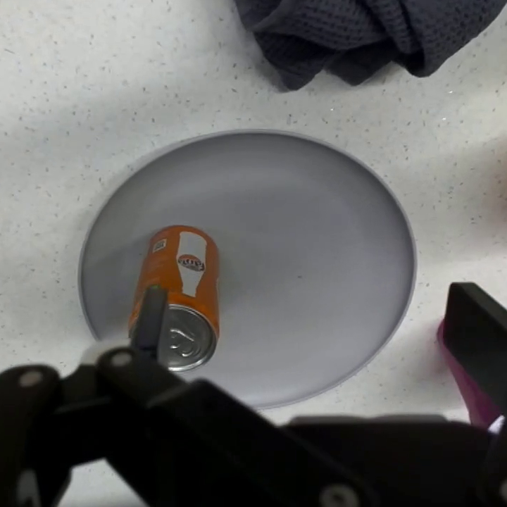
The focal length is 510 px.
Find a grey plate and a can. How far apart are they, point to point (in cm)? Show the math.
Grey plate: pixel (298, 212), depth ~ 38.8 cm
Can: pixel (179, 268), depth ~ 33.3 cm
Gap across the image ~ 9.5 cm
Depth gap = 38.8 - 33.3 = 5.5 cm
Distance = sqrt(gap across the image**2 + depth gap**2) = sqrt(9.5**2 + 5.5**2) = 11.0 cm
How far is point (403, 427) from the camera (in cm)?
9.2
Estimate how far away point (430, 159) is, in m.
0.373
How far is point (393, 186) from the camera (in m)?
0.383
